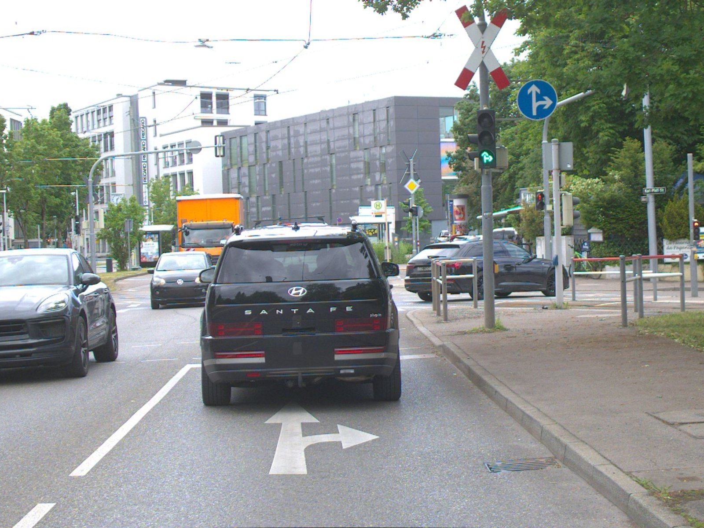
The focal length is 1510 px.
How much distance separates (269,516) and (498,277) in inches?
1085

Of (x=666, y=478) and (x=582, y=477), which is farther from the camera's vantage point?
(x=582, y=477)

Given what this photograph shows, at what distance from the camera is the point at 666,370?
47.9 feet

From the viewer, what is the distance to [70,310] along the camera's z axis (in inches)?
713

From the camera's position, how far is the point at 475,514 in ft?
28.3

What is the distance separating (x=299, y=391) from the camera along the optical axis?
13.2 metres

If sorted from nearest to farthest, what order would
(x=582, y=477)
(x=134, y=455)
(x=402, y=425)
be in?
(x=582, y=477), (x=134, y=455), (x=402, y=425)

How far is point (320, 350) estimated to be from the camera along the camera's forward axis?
13136 mm

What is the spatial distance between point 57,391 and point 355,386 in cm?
421

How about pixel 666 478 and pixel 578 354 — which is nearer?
pixel 666 478

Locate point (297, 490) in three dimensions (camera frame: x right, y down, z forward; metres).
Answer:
(-0.35, 1.42, 9.52)

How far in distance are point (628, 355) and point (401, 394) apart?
3680 millimetres

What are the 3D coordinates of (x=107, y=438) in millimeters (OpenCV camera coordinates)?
(-1967, 1395, 12135)

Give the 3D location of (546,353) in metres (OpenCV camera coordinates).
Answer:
(2.19, 1.01, 17.01)

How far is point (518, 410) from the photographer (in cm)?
1320

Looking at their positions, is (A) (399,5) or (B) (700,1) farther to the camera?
(A) (399,5)

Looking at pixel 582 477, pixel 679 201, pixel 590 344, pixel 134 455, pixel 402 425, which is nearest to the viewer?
pixel 582 477

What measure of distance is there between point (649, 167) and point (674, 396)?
3866cm

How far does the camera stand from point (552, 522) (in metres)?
8.45

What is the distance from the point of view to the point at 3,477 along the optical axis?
10.1 m

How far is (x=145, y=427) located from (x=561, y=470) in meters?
4.10

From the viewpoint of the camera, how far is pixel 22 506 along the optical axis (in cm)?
897

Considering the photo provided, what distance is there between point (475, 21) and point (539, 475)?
13130 mm
